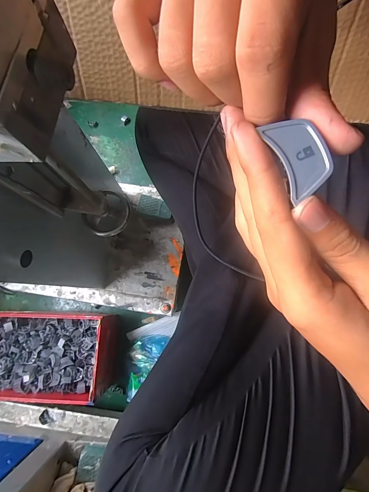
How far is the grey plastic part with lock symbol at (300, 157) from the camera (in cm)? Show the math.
Edge pixels: (260, 126), (297, 205)
Real span ≈ 3.8 cm
Span in pixels = sqrt((297 - 260)^2 + (205 - 126)^2) = 87 px
Focal length ≈ 260 px
Distance from the camera = focal length * real span / span in pixels = 260 * 3.8 / 87 = 11.4 cm
